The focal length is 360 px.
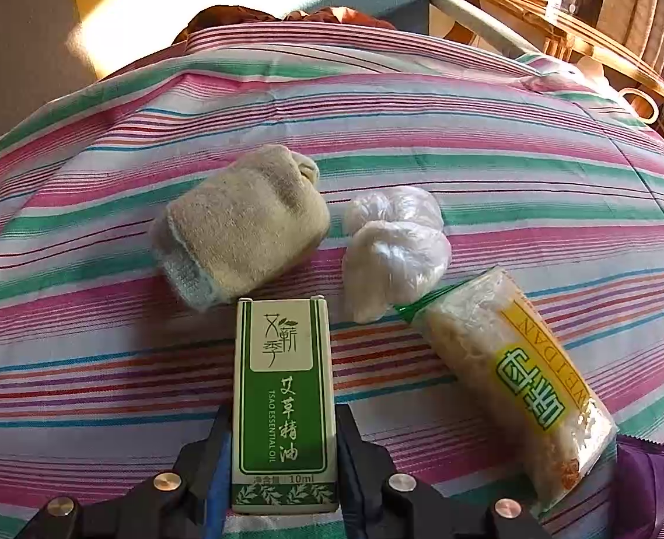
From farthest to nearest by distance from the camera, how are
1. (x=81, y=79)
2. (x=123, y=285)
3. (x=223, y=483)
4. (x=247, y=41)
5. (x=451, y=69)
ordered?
1. (x=81, y=79)
2. (x=451, y=69)
3. (x=247, y=41)
4. (x=123, y=285)
5. (x=223, y=483)

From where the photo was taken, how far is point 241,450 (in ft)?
0.305

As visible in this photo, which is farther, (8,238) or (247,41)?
(247,41)

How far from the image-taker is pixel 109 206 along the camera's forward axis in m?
0.183

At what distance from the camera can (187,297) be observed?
126mm

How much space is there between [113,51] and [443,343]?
863 mm

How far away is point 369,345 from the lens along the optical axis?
0.473ft

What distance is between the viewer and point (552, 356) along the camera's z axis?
0.117 meters

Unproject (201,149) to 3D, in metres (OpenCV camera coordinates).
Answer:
(-0.081, -0.080, 0.212)

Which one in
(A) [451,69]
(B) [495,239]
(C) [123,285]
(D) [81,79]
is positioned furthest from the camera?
(D) [81,79]

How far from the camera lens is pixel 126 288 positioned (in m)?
0.154

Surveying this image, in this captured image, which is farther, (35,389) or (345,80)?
(345,80)

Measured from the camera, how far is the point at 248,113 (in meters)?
0.234

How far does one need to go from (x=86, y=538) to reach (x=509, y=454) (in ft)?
0.476

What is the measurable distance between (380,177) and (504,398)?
0.442ft

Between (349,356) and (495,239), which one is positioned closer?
(349,356)

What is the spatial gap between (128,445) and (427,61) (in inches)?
15.59

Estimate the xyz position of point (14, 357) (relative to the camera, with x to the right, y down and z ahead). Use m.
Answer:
(-0.161, 0.039, 0.126)

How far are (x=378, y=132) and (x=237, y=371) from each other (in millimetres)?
182

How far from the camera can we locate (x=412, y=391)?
134mm

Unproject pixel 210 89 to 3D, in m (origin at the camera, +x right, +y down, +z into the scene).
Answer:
(-0.088, -0.143, 0.242)

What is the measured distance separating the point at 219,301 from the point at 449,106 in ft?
0.761

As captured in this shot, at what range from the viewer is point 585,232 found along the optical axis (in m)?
0.191
